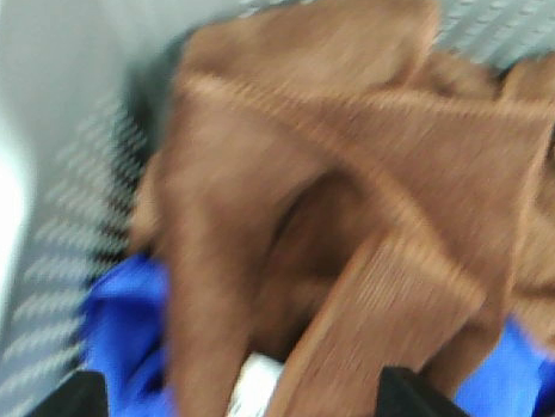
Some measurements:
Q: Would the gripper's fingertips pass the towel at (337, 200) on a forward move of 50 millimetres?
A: No.
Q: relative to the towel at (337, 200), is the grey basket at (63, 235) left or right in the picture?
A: left
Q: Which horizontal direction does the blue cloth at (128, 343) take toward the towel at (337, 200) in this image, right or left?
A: right
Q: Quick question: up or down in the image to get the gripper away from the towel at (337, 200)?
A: down
